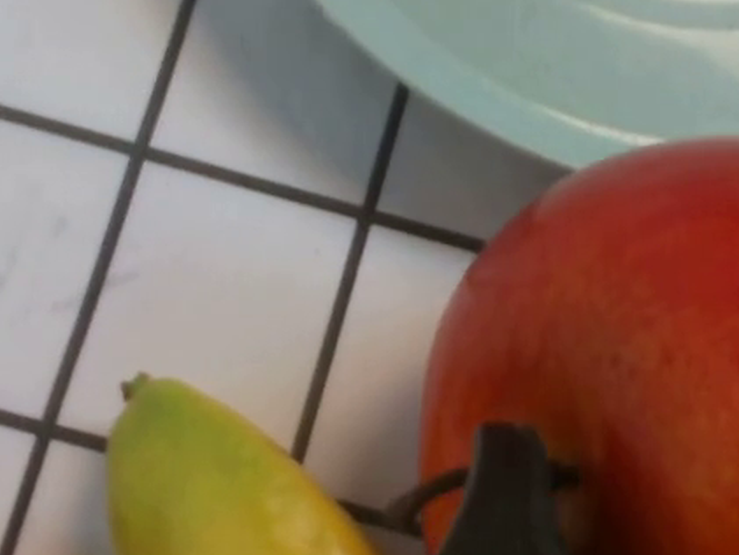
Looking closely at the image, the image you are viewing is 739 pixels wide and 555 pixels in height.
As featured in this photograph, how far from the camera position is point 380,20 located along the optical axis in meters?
0.18

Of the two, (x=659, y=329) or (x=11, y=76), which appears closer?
(x=659, y=329)

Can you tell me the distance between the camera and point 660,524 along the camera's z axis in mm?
98

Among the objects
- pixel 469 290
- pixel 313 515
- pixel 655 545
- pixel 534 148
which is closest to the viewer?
pixel 655 545

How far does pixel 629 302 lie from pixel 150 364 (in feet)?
0.33

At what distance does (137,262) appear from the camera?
185 millimetres

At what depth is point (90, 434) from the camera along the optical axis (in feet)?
0.59

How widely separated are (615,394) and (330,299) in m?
0.09

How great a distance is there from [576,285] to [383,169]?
8.0 centimetres

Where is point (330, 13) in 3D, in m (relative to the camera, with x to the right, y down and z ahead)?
(-0.006, -0.045, 0.180)

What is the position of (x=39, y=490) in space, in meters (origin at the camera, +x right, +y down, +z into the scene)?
(-0.054, 0.035, 0.179)

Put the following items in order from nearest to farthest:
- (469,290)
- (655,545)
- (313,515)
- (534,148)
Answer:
(655,545), (469,290), (313,515), (534,148)

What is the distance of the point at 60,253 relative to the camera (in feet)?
0.61

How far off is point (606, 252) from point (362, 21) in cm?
8.5

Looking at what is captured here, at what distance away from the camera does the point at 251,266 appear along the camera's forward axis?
0.18 meters

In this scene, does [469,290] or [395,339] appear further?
[395,339]

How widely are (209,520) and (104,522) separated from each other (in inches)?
1.41

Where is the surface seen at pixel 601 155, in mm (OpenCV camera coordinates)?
(40, -21, 179)

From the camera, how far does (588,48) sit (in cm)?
18.7

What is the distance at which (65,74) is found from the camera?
19.0cm

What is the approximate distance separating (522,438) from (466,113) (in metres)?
0.08

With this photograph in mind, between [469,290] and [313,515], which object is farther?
[313,515]

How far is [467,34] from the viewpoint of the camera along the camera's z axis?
0.612ft
